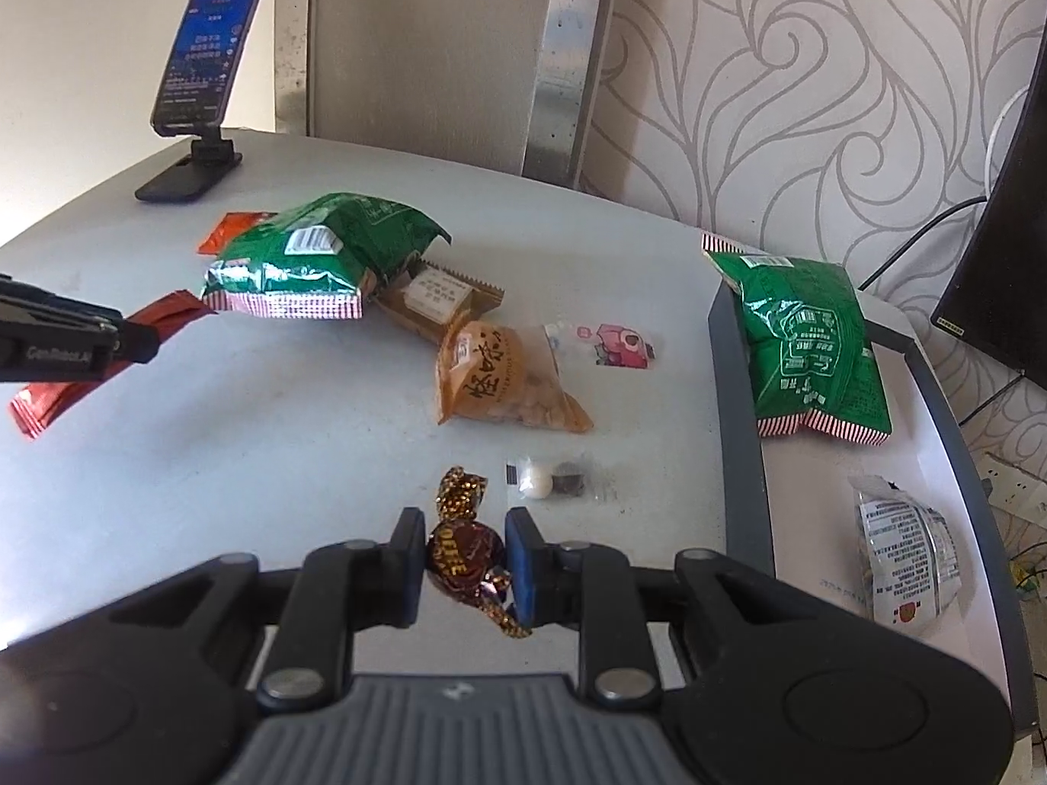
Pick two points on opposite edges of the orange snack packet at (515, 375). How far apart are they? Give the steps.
Actual size ≈ 4.3 cm
Edge pixels: (513, 420), (519, 329)
Size in pixels = √((519 − 513)² + (420 − 329)²) = 91 px
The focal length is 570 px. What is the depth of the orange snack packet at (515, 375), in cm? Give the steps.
Distance from the camera = focal length × actual size / size in pixels = 570 × 4.3 / 91 = 26.9 cm
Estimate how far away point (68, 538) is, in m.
0.20
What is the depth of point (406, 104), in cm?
59.5
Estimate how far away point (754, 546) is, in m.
0.20
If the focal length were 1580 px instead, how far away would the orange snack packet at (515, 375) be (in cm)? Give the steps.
Distance from the camera = focal length × actual size / size in pixels = 1580 × 4.3 / 91 = 74.7 cm
